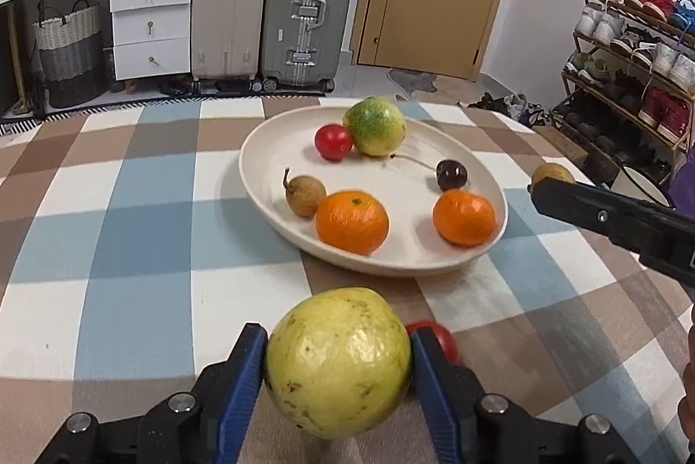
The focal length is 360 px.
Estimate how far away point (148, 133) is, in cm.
33.6
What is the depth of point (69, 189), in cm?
25.7
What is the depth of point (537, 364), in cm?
20.9
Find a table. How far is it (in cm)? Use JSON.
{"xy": [54, 236], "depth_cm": 21.8}
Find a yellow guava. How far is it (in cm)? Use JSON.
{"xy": [338, 363], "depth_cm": 9.6}
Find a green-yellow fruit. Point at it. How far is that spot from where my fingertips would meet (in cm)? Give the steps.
Where the fingertips would meet: pixel (337, 334), depth ≈ 13.1 cm
Green-yellow fruit: pixel (376, 127), depth ≈ 31.9 cm
Ahead = object depth - fingertip depth = 31.9 - 13.1 = 18.8 cm
Right of the fingertips ≈ 3.5 cm
Down from the fingertips ≈ -13.8 cm
Straight-line distance = sqrt(ahead^2 + right^2 + down^2) = sqrt(18.8^2 + 3.5^2 + (-13.8)^2) = 23.6 cm
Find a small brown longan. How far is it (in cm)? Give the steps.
Pixel: (304, 196)
Edge pixels: (295, 214), (308, 175)
Apparent size = sqrt((308 - 295)^2 + (214 - 175)^2) = 41 px
Actual size ≈ 2.9 cm
Distance from the camera = focal length * actual size / apparent size = 360 * 2.9 / 41 = 25.5 cm
